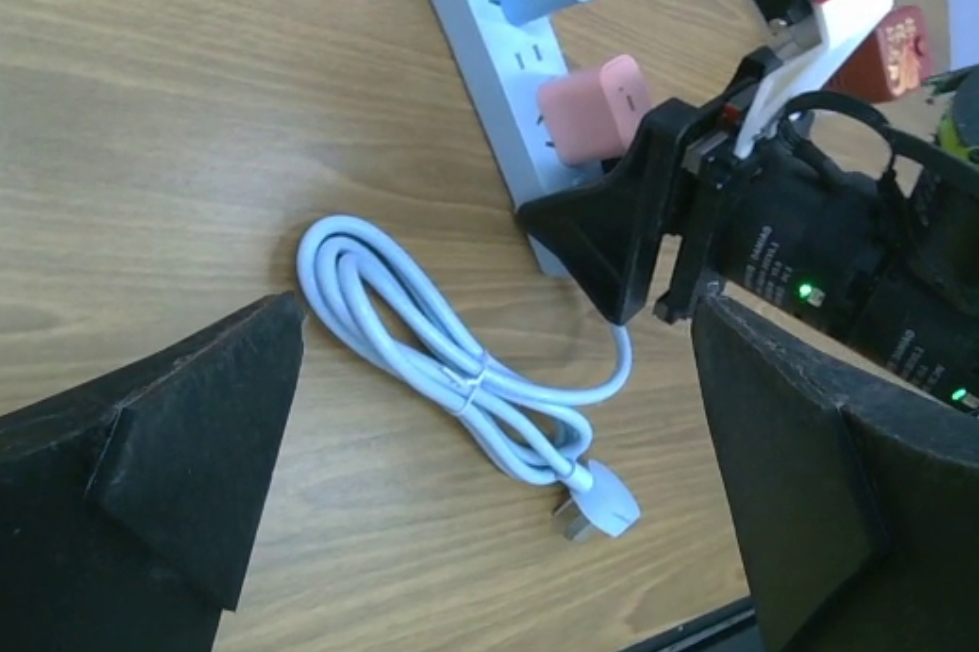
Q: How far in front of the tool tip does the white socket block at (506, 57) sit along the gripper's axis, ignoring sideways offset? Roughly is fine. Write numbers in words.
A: nineteen centimetres
